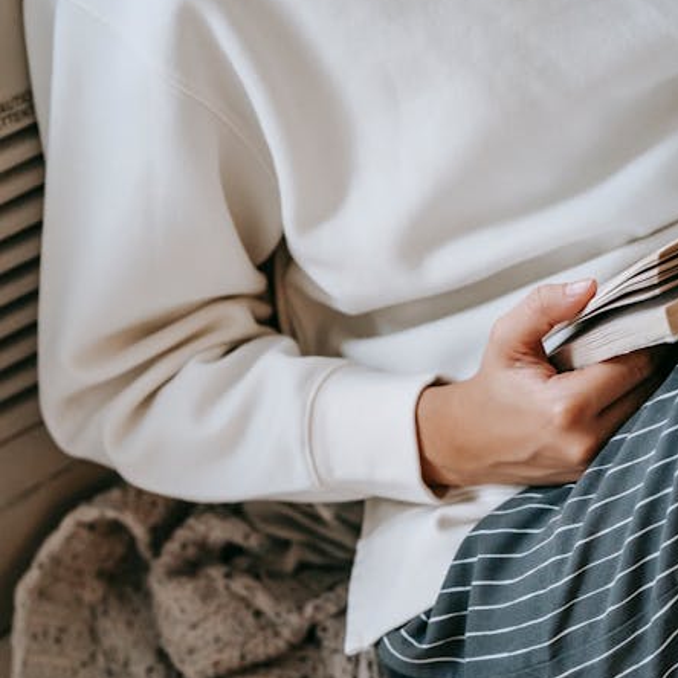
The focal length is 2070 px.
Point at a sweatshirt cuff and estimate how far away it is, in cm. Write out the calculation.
Pixel: (368, 434)
Opposite edges: (350, 364), (385, 497)
Size in pixels = sqrt((385 - 350)**2 + (497 - 364)**2) = 138 px
True size ~ 8.5 cm
Depth = focal length * true size / size in pixels = 2070 * 8.5 / 138 = 127.5 cm
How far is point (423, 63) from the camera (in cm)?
121.4
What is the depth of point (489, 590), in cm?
121.1
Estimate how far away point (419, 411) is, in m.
1.271
